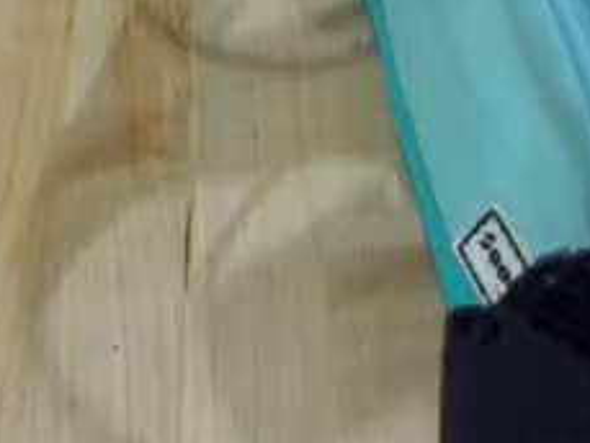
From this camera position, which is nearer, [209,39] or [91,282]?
[91,282]

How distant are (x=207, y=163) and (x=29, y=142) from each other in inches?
2.66

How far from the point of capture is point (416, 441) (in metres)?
0.263

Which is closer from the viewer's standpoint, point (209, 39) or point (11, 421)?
point (11, 421)

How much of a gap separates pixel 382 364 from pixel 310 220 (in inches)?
2.15

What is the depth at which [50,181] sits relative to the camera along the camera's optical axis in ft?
1.102

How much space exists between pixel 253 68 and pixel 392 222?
82 mm

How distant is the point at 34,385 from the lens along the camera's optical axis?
30.2 centimetres

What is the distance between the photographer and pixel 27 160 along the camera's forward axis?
0.342m

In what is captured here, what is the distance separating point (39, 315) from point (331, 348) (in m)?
0.096

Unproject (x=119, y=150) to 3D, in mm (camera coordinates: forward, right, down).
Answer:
(334, -59, -25)

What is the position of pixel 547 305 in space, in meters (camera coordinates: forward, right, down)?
(0.147, 0.040, 0.013)

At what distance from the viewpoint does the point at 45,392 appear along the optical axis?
0.300 m

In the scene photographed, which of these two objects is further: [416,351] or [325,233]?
[325,233]

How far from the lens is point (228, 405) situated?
0.282 metres

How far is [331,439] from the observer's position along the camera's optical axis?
27.0 centimetres

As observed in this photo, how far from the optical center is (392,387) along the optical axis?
0.890 ft
